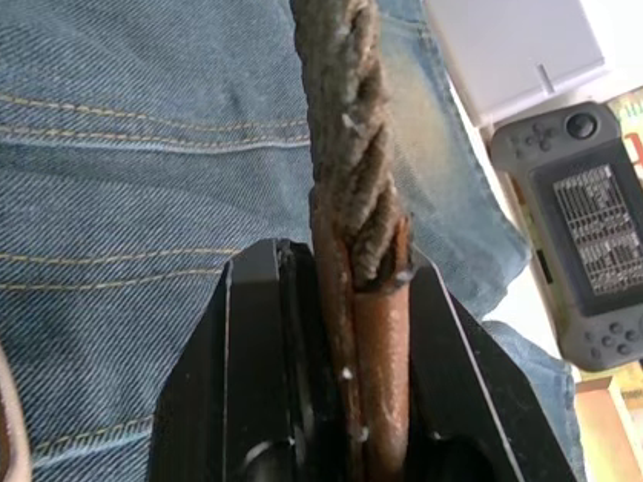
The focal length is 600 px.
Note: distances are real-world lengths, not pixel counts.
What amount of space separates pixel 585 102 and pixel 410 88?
19.2cm

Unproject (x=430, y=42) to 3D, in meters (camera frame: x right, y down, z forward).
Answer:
(0.080, -0.148, 0.458)

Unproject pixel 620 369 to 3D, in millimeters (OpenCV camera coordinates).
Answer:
(244, 105, 517)

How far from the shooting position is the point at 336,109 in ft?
0.201

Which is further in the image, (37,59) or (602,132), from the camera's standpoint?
(602,132)

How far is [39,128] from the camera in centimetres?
14.0

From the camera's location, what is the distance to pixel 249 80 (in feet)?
0.768

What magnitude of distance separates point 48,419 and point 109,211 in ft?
0.185

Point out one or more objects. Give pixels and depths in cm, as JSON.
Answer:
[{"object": "woven strap", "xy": [336, 51], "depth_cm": 6.1}]

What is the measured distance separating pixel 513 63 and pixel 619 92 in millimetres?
125

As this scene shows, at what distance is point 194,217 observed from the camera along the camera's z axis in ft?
0.573

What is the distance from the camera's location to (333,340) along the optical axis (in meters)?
0.063

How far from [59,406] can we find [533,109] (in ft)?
1.623

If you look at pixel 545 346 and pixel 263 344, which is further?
pixel 545 346

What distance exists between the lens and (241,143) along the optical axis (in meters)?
0.215

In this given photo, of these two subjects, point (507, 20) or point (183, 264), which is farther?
point (507, 20)

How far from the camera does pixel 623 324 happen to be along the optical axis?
489mm

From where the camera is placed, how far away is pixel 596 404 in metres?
0.460
